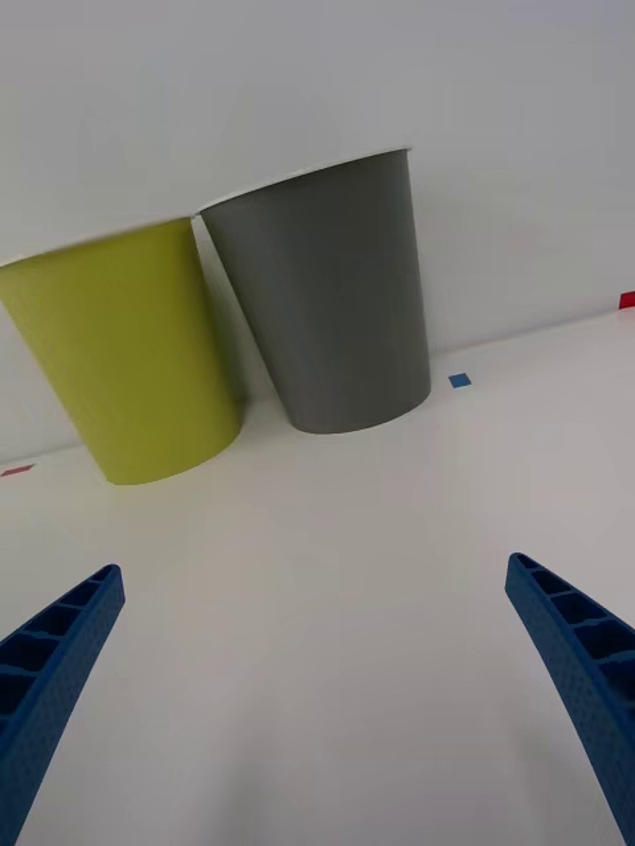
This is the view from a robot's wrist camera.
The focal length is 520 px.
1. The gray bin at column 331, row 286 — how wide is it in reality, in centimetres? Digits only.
16.4
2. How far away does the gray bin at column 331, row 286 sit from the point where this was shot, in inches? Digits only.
17.4
